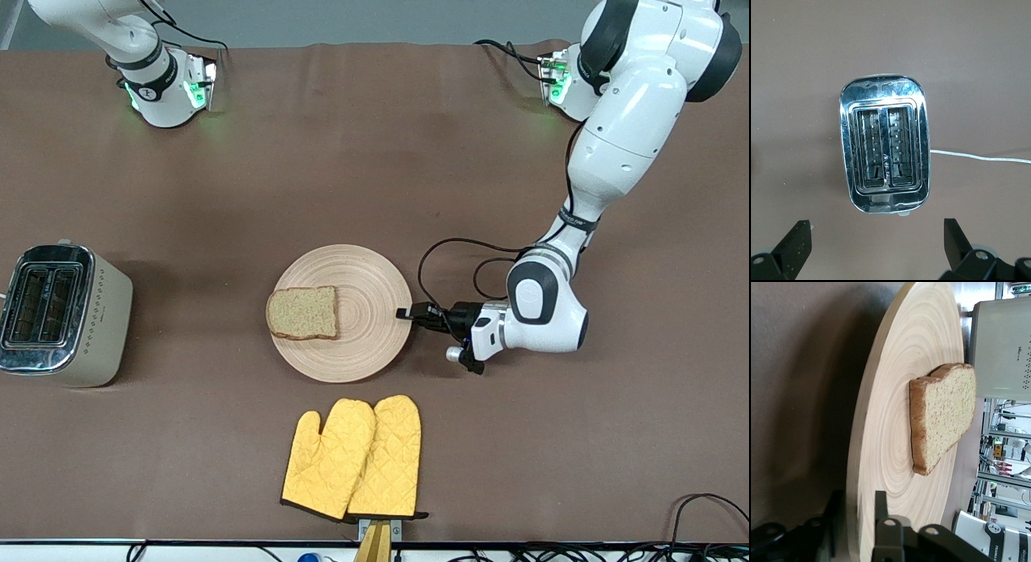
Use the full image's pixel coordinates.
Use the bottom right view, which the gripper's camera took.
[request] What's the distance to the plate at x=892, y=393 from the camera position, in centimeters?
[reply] Approximately 21.6 centimeters.
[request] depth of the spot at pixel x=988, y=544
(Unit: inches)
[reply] Close to 30.1 inches.
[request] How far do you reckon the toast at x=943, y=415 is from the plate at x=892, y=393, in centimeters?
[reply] The distance is about 10.5 centimeters.
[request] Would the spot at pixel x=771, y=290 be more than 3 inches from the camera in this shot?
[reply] Yes.
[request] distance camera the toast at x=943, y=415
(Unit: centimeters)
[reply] Approximately 29.9 centimeters.
